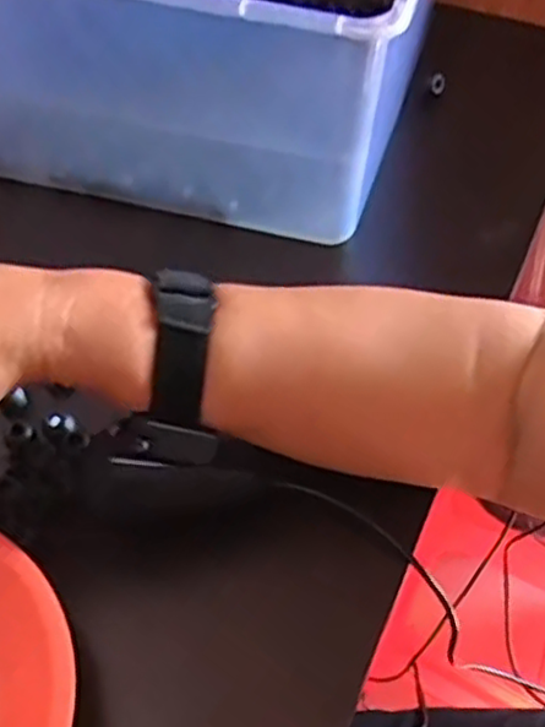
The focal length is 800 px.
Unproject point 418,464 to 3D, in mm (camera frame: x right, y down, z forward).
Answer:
(65, 46, 351)

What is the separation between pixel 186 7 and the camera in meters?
0.40

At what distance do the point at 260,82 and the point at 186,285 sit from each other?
144 mm

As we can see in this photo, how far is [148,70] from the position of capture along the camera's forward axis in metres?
0.45

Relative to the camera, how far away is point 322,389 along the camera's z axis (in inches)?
13.05

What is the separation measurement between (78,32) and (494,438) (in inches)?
11.24

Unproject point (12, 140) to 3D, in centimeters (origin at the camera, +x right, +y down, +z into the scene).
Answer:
(-15.2, -12.6, 52.4)

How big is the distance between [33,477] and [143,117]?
0.21 m

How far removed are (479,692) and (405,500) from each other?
62.6 cm

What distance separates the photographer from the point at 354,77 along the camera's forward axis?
1.353 feet

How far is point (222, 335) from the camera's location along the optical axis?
0.33m

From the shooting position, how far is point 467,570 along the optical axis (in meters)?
0.87

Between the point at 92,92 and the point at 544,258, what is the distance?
489 millimetres

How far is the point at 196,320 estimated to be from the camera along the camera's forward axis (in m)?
0.33

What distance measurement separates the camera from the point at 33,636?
0.33 meters

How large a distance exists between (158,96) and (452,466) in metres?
0.25

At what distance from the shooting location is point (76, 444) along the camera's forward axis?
0.40 metres

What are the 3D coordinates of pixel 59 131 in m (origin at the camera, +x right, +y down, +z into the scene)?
(-0.120, -0.127, 0.507)
